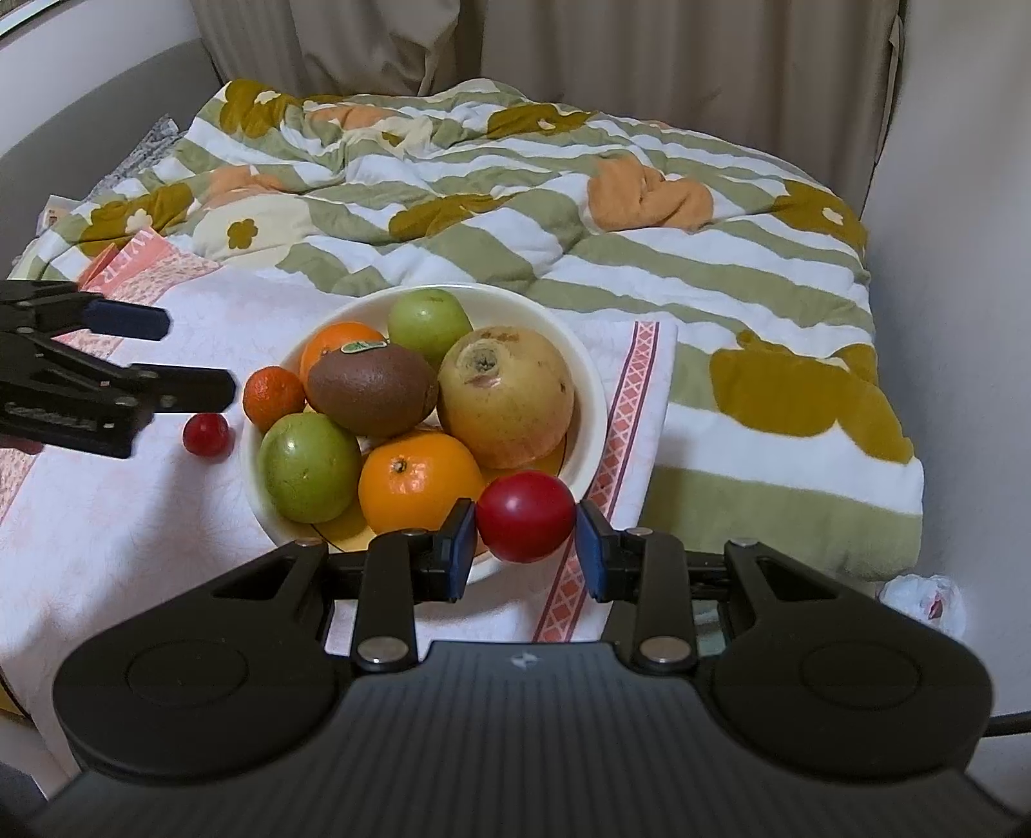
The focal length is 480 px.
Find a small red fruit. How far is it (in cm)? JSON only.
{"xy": [205, 434], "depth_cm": 25.6}
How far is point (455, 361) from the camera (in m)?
0.232
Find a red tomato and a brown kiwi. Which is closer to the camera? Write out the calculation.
Red tomato: pixel (528, 510), depth: about 13.4 cm
Brown kiwi: pixel (377, 388), depth: about 20.0 cm
Depths: 13.4 < 20.0
Closer: red tomato
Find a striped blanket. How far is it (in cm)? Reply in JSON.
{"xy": [567, 207], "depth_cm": 68.8}
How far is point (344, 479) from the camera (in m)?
0.215
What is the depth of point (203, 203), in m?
0.840
